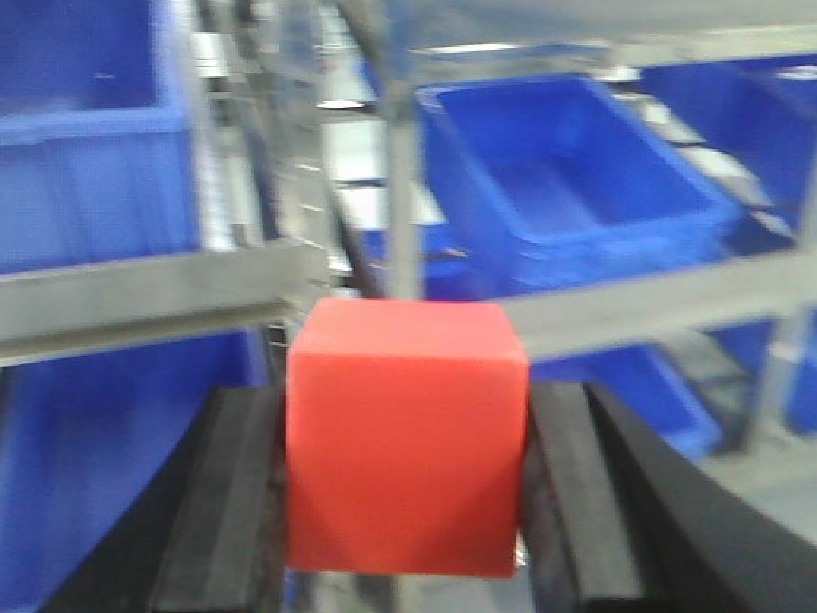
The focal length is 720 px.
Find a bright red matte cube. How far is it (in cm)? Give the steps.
Position in the image: (405, 425)
Edges: (400, 573), (410, 300)
Apparent span = √((410 − 400)² + (573 − 300)²) = 273 px
True span ≈ 4.0 cm
Depth = focal length × true span ÷ apparent span = 720 × 4.0 ÷ 273 = 10.5 cm
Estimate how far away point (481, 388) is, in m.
0.098
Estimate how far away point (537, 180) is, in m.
1.366
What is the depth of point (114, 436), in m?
1.241
